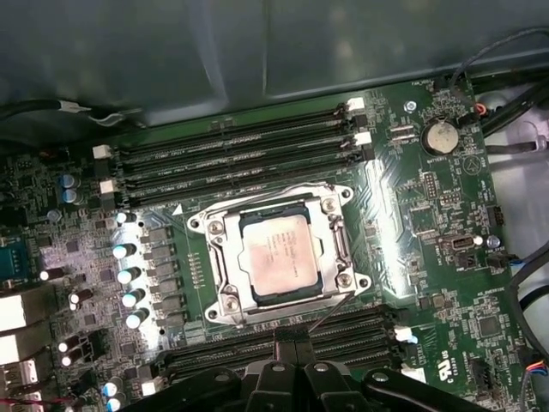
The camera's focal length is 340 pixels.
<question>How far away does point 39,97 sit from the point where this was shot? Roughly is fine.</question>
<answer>I'd say 15 centimetres.</answer>
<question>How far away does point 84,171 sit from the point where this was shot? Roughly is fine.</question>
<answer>I'd say 21 centimetres.</answer>
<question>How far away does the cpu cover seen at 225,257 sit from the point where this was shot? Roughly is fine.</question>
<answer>I'd say 20 centimetres.</answer>
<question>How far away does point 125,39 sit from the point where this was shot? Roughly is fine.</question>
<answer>I'd say 12 centimetres.</answer>
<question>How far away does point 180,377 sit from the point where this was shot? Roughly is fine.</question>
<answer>I'd say 20 centimetres.</answer>
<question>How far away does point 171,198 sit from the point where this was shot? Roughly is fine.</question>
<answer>I'd say 21 centimetres.</answer>
